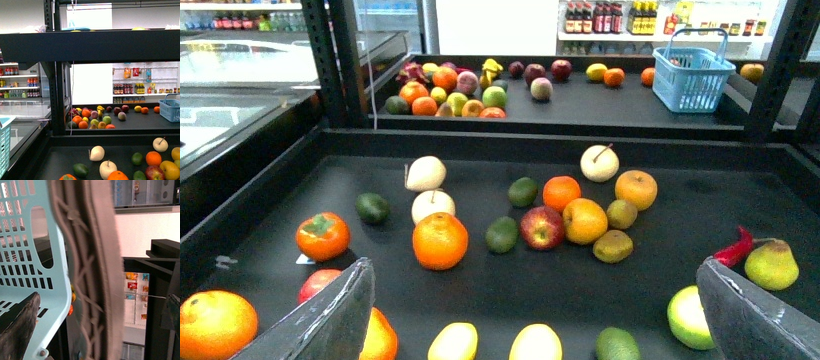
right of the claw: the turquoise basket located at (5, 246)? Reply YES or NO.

NO.

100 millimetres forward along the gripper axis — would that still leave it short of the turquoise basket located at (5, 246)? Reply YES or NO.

YES.

